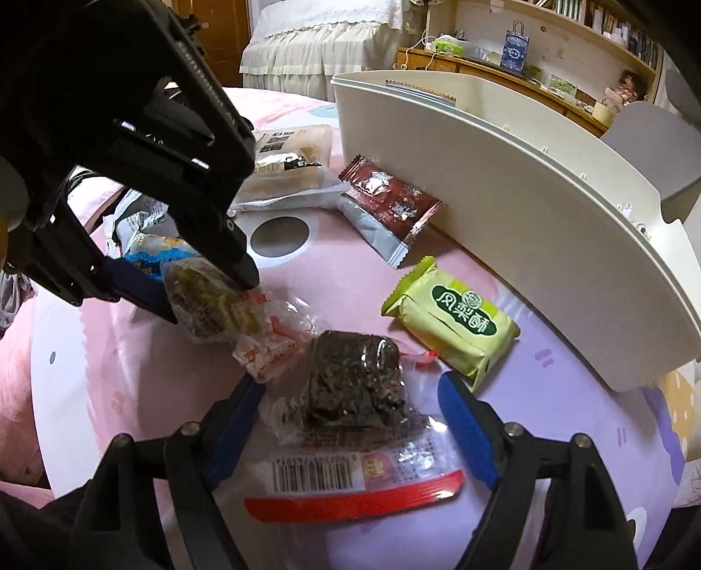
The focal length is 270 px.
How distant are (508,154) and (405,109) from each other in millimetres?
66

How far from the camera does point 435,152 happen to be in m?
0.13

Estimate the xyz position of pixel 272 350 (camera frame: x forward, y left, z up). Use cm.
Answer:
(11.4, 3.5, -2.2)

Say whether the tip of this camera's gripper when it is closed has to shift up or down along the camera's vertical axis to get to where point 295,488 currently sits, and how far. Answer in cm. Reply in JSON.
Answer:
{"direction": "down", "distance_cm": 4.3}

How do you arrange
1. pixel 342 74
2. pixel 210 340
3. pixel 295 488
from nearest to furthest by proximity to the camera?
1. pixel 295 488
2. pixel 210 340
3. pixel 342 74

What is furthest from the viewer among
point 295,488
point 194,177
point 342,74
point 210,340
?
point 342,74

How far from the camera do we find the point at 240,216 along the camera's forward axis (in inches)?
7.34

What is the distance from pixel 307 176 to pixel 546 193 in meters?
0.14

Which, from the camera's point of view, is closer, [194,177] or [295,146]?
[194,177]

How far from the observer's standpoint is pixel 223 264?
0.355 feet

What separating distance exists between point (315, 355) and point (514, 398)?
10.3 cm

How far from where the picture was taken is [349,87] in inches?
5.46

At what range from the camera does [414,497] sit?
0.09 meters

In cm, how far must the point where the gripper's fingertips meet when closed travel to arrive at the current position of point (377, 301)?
4.2

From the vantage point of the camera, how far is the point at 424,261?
14.5 centimetres

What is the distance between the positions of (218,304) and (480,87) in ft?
1.25

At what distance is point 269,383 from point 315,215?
4.86 inches

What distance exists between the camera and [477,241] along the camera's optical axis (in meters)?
0.15

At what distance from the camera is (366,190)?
16.4 cm

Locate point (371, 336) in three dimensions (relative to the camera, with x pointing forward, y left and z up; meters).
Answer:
(0.105, -0.008, -0.014)

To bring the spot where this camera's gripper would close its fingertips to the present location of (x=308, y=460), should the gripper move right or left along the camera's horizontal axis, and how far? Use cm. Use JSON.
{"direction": "left", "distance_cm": 2.0}

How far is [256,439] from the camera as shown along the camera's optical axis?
0.10m

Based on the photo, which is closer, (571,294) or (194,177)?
(194,177)

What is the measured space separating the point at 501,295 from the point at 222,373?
16.6 cm

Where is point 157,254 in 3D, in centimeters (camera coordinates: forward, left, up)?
(13.2, 12.0, 2.9)

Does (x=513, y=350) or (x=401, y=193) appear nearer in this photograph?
(x=513, y=350)

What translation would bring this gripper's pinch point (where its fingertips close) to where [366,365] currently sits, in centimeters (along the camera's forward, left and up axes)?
(-3.1, -0.4, 1.3)
